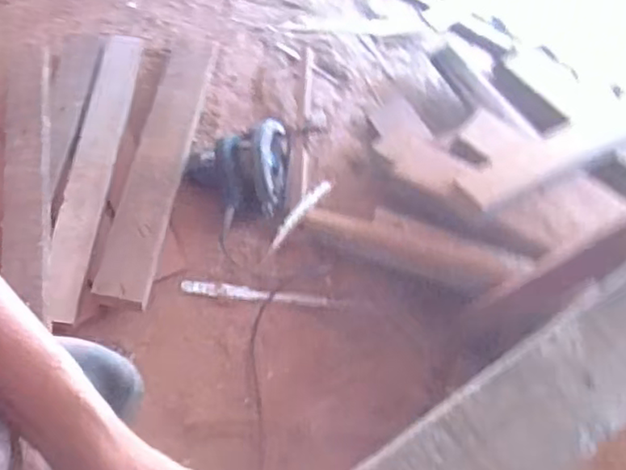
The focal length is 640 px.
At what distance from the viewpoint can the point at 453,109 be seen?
1.56 metres

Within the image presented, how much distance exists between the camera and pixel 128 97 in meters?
1.39

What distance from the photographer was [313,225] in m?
1.33

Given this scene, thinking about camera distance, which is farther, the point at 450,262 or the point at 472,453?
the point at 450,262

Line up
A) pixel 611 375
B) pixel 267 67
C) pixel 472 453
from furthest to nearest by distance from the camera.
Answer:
1. pixel 267 67
2. pixel 611 375
3. pixel 472 453

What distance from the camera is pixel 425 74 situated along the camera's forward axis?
1594mm

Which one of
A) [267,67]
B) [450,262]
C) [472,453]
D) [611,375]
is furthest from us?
[267,67]

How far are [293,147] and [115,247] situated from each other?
0.48 m

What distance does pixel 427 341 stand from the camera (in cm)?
126.7

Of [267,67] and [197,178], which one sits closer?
[197,178]

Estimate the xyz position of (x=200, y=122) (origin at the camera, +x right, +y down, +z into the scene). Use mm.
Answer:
(-264, -264, 1461)

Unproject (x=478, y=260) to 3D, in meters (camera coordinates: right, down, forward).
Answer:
(0.298, 0.045, 1.236)

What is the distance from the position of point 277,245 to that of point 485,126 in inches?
21.34

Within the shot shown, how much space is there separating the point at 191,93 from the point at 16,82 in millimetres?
396

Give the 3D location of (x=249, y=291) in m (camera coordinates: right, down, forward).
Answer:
(-0.137, 0.119, 1.340)

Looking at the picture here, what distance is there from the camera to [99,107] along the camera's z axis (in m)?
1.39

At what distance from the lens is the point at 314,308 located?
1.33 m

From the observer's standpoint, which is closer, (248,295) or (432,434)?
(432,434)

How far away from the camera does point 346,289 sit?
4.342 ft

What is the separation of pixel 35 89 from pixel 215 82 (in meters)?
0.42

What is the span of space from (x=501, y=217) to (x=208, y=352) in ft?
2.04

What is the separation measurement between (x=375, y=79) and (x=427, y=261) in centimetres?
56.0

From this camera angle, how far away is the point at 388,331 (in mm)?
1291
